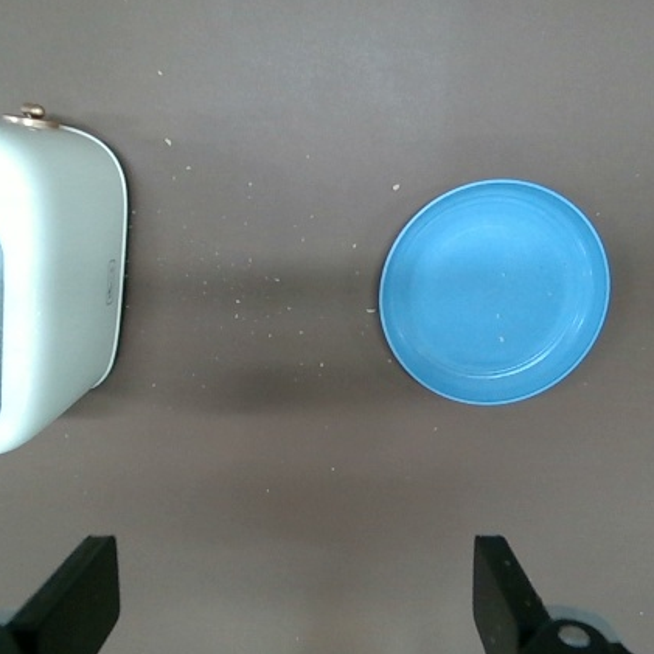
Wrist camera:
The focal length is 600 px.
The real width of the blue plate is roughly 7.8 inches.
